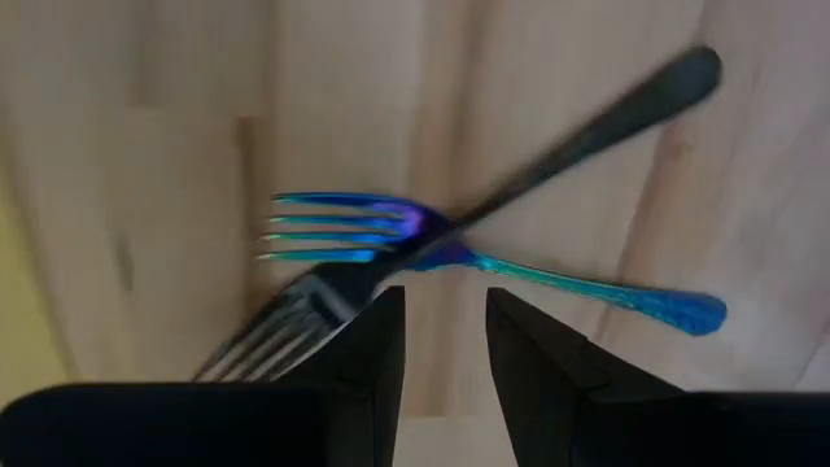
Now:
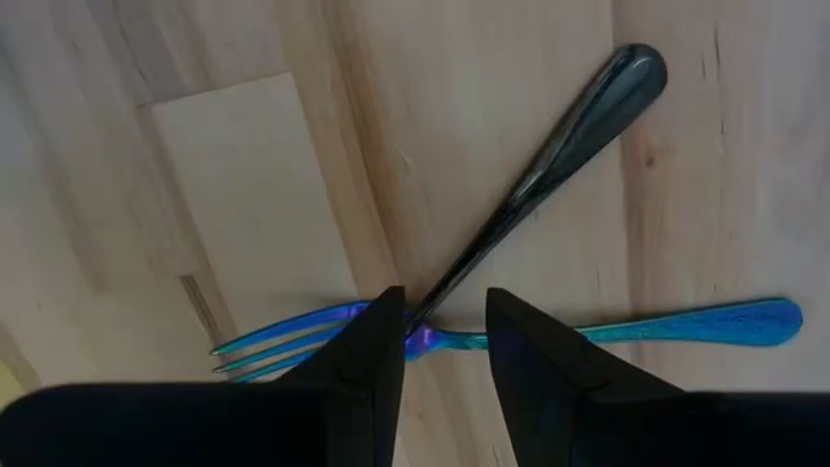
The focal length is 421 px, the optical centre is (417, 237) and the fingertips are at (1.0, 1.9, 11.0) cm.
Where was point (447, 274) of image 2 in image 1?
[482, 207]
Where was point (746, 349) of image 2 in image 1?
[683, 333]
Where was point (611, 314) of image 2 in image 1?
[601, 275]
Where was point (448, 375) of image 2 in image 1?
[454, 288]
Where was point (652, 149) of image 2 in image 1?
[682, 144]
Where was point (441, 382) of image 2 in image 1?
[446, 292]
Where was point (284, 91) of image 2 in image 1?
out of view
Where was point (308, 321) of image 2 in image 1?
[352, 203]
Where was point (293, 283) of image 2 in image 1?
[351, 162]
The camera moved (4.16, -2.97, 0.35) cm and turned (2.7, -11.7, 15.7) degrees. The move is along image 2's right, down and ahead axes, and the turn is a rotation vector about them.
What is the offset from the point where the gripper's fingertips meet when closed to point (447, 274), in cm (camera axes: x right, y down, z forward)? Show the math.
In image 1: (482, 207)
Lens distortion: small
Corrected for the turn = (482, 207) rotated by (-2.7, 11.7, -15.7) degrees = (564, 196)
Disparity in x = 564 - 447 = 117 px
Pixels from centre = 564 - 417 = 147 px
Depth = (focal length · move right - pixels from centre · move ahead) / disparity = (421 · 4.16 - 147 · 0.35) / 117 = (1751.36 - 51.45) / 117 = 1699.91 / 117 = 14.5 cm
Right of the camera = (x - centre x) · depth / focal length = (447 - 417) · 14.5 / 421 = 1.0 cm
Down from the camera = (y - centre y) · depth / focal length = (274 - 237) · 14.5 / 421 = 1.3 cm
Offset = (right, down, depth) - fingertips = (1.0, 1.3, 14.5) - (1.0, 1.9, 11.0) = (0.0, -0.6, 3.5) cm
Would closing now pinch that exact spot? no
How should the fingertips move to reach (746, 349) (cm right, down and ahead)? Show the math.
In image 1: (683, 333)
Lens distortion: small
Corrected for the turn = (683, 333) rotated by (-2.7, 11.7, -15.7) degrees = (850, 270)
Disparity in x = 850 - 746 = 104 px
Pixels from centre = 850 - 417 = 433 px
Depth = (focal length · move right - pixels from centre · move ahead) / disparity = (421 · 4.16 - 433 · 0.35) / 104 = (1751.36 - 151.55) / 104 = 1599.81 / 104 = 15.4 cm
Right of the camera ≈ 12.2 cm
Down from the camera ≈ 4.2 cm
Offset = (right, down, depth) - fingertips = (12.2, 4.2, 15.4) - (1.0, 1.9, 11.0) = (11.2, 2.3, 4.4) cm
Would closing now pinch that exact spot? no
